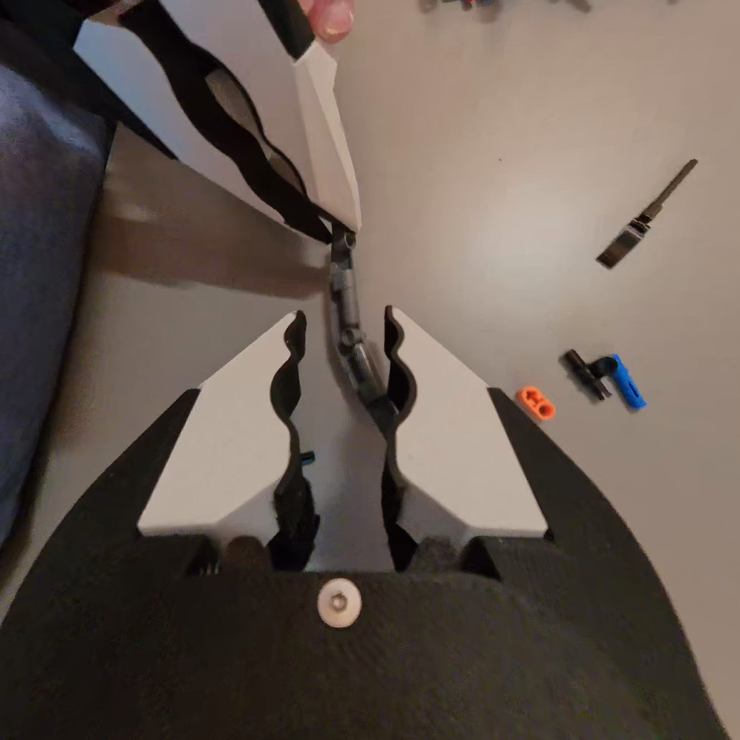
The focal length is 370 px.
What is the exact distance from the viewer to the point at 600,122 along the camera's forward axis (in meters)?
0.17

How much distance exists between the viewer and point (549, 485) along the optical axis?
7.4 centimetres

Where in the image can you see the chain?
(344,308)

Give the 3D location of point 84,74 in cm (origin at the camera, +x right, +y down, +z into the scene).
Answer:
(-9.4, -9.8, 10.9)

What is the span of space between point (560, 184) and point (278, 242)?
5.42 inches

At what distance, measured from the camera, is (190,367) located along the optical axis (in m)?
0.18

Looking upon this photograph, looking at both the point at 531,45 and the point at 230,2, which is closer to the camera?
the point at 230,2

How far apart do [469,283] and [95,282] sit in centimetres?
19.6

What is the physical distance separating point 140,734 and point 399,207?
0.615 ft

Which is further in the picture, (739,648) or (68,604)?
(739,648)

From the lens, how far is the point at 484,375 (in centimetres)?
17.1

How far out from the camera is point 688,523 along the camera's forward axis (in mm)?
161

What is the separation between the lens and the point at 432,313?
17.5 cm

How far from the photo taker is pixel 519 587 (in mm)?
59

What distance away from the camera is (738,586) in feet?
0.52

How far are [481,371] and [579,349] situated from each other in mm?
43

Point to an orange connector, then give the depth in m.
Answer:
(535, 403), 0.163 m

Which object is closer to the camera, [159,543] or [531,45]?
[159,543]

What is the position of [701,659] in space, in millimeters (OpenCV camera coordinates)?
(125, 109, 158)
